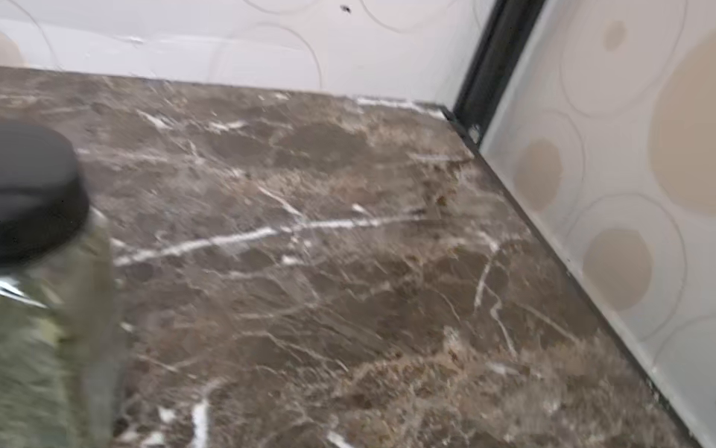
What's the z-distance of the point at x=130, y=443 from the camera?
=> That's 6.8 inches.
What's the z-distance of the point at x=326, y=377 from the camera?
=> That's 8.7 inches.
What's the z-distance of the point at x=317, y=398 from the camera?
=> That's 8.3 inches.
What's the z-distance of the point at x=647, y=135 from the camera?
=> That's 14.9 inches.
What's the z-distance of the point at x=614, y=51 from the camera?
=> That's 16.2 inches.
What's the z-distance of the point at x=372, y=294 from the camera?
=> That's 10.7 inches.
